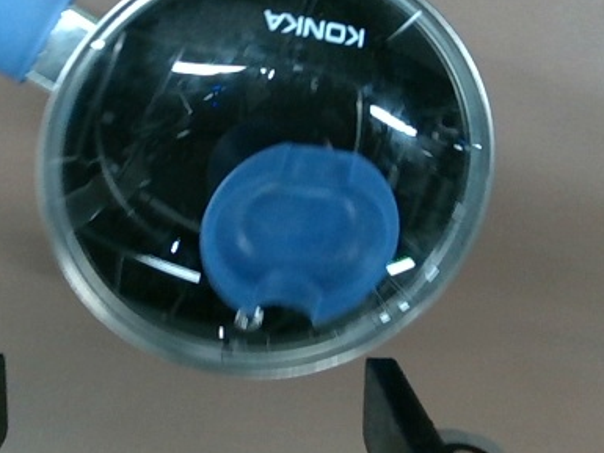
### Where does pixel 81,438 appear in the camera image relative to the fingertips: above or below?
below

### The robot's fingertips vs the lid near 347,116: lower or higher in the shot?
lower

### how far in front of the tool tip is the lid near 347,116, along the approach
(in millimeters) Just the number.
56

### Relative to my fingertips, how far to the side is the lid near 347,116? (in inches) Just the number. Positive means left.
-2.1

